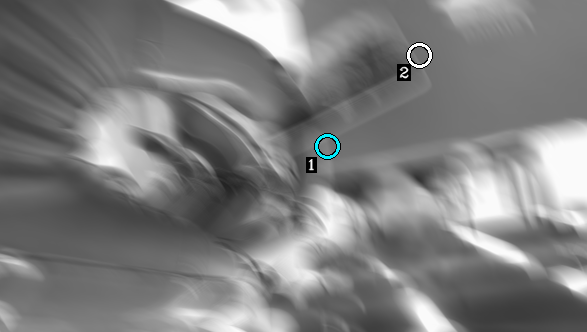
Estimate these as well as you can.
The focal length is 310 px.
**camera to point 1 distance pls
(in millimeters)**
It's about 292 mm away.

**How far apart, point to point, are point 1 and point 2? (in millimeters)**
Roughly 128 mm in a straight line.

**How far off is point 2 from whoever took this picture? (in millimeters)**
I'd say 300 mm.

